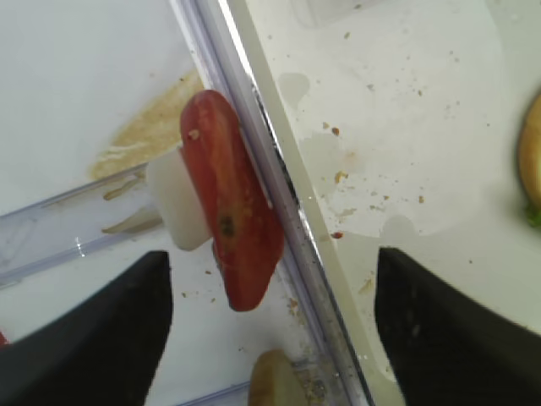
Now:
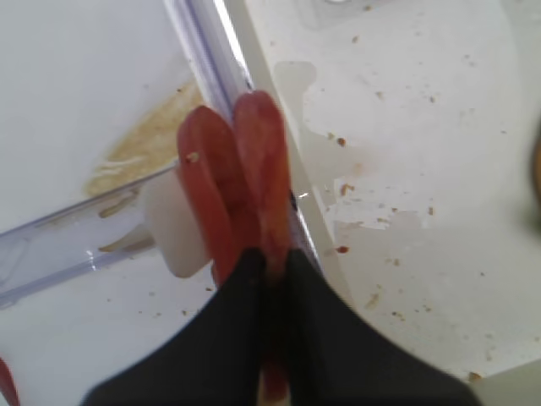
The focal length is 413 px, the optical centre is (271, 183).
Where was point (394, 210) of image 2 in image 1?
[386, 198]
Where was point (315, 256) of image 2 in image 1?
[311, 241]
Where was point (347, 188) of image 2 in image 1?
[342, 176]
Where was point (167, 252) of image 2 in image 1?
[169, 223]
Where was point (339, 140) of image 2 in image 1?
[333, 130]
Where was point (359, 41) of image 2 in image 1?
[350, 38]
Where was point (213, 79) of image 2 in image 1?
[215, 69]
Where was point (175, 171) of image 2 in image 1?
[178, 149]
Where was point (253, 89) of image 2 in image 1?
[252, 79]
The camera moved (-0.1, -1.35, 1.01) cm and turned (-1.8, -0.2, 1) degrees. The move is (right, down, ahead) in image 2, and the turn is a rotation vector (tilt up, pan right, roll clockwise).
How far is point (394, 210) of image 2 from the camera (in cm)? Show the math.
Same point in image 1: (386, 198)
Lens distortion: small
Corrected for the turn = (386, 198) rotated by (1.8, 0.2, -1) degrees = (388, 183)
Disparity in y = 183 − 210 = -27 px
Pixels from centre = 183 − 183 = 0 px
Depth = (focal length × move down − pixels from centre × move ahead) / disparity = (413 × (-1.35) − 0 × 1.01) / (-27) = (-557.55 − 0) / (-27) = -557.55 / (-27) = 20.6 cm
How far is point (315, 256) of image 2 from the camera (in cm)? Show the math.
Same point in image 1: (311, 241)
Lens distortion: small
Corrected for the turn = (311, 241) rotated by (1.8, 0.2, -1) degrees = (313, 227)
Disparity in y = 227 − 256 = -29 px
Pixels from centre = 227 − 183 = 44 px
Depth = (focal length × move down − pixels from centre × move ahead) / disparity = (413 × (-1.35) − 44 × 1.01) / (-29) = (-557.55 − 44.44) / (-29) = -601.99 / (-29) = 20.8 cm
